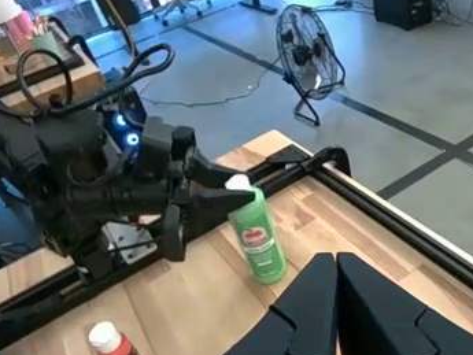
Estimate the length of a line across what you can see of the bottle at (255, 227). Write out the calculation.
Real size ~ 4.4 cm
Edge pixels: (237, 234), (271, 223)
Size in the image = sqrt((271 - 237)**2 + (234 - 223)**2) = 36 px
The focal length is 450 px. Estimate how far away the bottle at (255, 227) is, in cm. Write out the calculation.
Depth = focal length * real size / size in the image = 450 * 4.4 / 36 = 55.0 cm
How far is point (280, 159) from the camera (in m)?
0.801
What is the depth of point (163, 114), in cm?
317.7
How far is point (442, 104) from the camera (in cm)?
254.1
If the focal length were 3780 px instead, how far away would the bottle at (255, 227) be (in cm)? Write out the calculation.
Depth = focal length * real size / size in the image = 3780 * 4.4 / 36 = 462.0 cm
